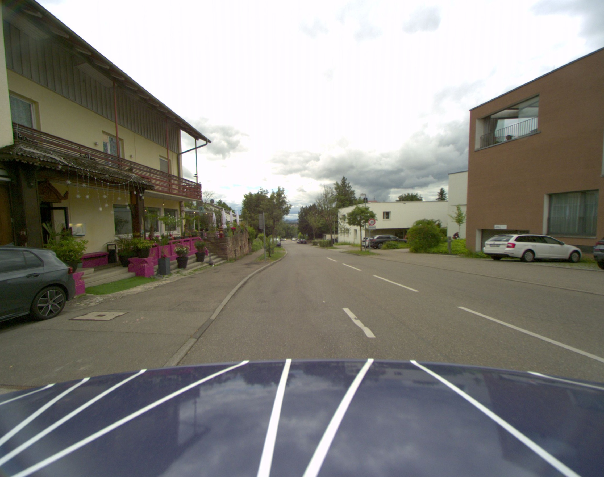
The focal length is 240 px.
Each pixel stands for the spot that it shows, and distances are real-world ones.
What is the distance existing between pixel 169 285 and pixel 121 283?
157cm

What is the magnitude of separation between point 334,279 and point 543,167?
51.9 feet

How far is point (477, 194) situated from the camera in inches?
787

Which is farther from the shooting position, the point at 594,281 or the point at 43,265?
the point at 594,281

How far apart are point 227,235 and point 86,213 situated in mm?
8291

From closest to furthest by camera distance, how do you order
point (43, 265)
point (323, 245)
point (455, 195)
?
1. point (43, 265)
2. point (455, 195)
3. point (323, 245)

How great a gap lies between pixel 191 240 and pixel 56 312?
31.1 ft

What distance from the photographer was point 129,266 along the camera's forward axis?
897 centimetres

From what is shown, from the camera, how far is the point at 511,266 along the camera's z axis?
47.2ft

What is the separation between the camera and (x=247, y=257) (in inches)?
849

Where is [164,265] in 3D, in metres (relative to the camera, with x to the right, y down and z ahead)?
(-5.84, 1.13, 9.92)

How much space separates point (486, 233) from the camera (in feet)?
63.6

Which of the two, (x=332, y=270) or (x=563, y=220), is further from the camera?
(x=563, y=220)

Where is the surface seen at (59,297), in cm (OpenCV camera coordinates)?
(-492, 120, 461)

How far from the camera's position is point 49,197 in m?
6.89

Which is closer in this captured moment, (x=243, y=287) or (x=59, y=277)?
(x=59, y=277)

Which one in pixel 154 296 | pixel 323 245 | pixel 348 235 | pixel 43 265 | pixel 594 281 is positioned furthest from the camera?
pixel 348 235

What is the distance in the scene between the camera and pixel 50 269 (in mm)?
4650

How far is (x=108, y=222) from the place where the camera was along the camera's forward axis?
9972 millimetres

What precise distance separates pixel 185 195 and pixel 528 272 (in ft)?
60.0

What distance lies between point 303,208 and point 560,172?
204 ft

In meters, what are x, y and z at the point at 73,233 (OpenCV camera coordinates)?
(-8.42, -0.19, 8.40)

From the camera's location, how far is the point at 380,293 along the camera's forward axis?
7901 mm
